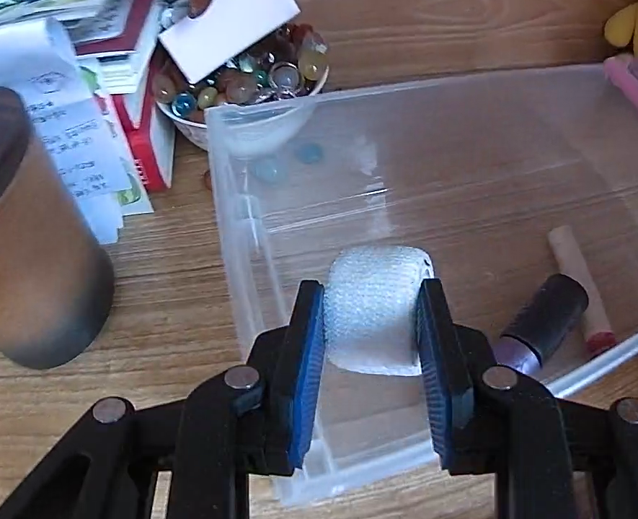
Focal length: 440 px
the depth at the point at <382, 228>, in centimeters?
24.7
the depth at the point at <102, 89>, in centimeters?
18.4
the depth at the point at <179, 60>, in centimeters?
21.4
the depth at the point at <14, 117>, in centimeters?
13.6
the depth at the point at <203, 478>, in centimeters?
5.8
